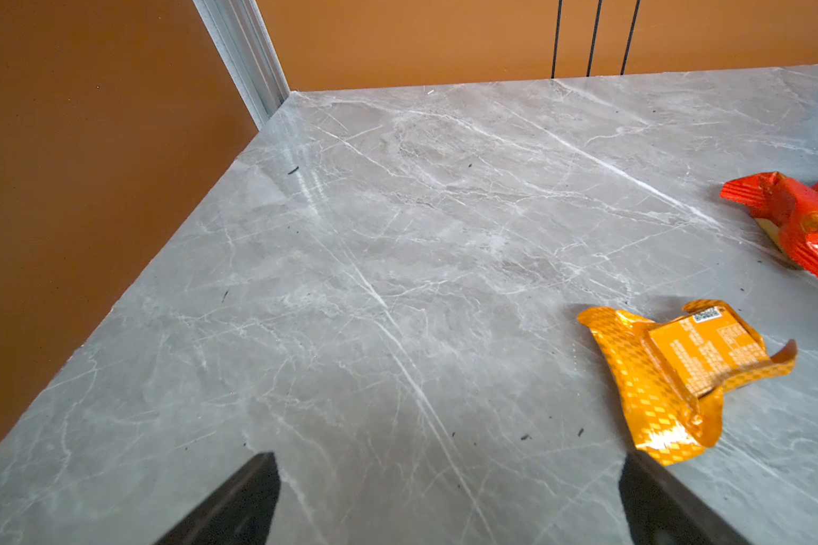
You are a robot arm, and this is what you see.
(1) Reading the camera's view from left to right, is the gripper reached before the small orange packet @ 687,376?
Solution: yes
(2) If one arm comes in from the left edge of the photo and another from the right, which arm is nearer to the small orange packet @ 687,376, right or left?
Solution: right
